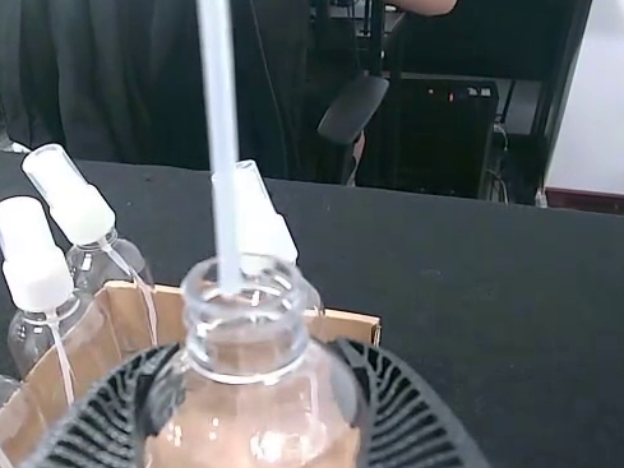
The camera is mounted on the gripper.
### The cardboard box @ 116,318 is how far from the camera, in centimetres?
26.4

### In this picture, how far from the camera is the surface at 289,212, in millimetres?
420

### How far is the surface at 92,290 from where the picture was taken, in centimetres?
24.6

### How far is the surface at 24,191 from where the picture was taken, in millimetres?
462

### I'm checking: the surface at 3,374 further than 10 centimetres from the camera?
yes

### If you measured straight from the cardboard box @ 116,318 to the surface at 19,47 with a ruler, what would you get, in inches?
15.9

